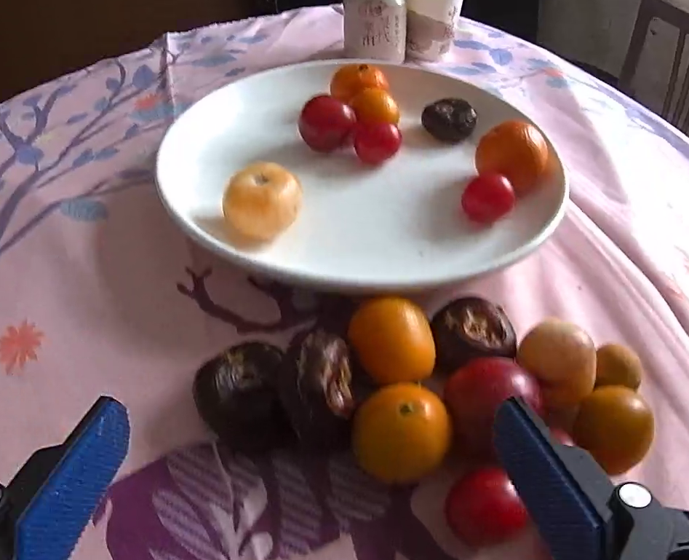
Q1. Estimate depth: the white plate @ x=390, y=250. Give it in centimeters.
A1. Around 23.7 centimetres.

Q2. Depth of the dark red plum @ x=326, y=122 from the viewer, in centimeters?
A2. Around 27.8 centimetres.

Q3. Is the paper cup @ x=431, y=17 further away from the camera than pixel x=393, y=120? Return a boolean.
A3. True

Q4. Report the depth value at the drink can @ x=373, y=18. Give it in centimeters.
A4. Around 38.2 centimetres.

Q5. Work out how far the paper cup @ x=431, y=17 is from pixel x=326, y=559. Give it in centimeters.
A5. Around 46.3 centimetres.

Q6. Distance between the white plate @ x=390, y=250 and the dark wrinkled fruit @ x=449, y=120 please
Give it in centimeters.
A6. Around 12.9 centimetres.

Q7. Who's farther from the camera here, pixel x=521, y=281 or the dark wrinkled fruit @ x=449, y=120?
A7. The dark wrinkled fruit @ x=449, y=120.

